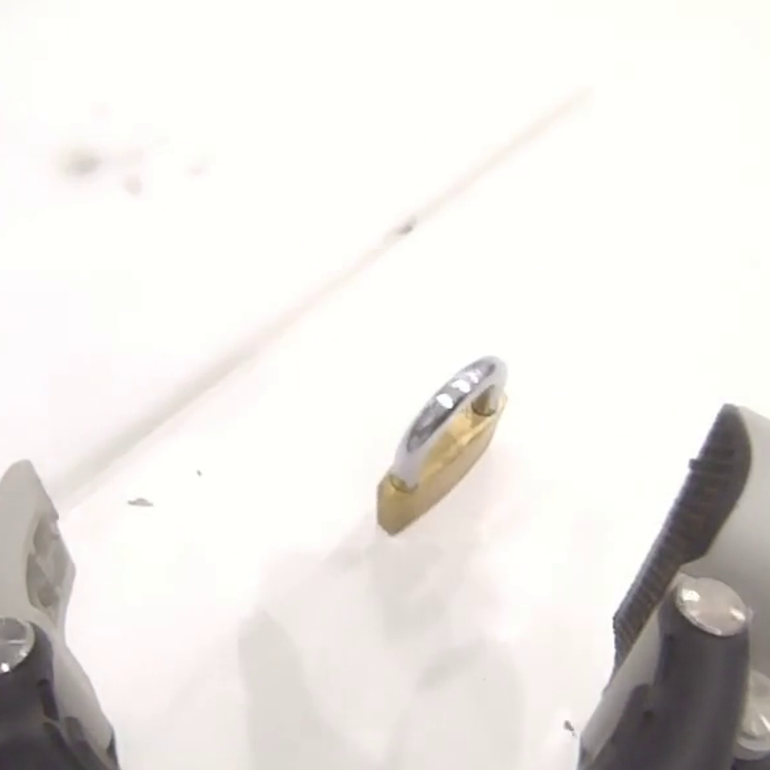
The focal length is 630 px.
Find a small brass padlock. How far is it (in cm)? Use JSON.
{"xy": [444, 458], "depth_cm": 18.0}
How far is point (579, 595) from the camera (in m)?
0.188
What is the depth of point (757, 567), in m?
0.080
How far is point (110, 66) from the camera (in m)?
0.278
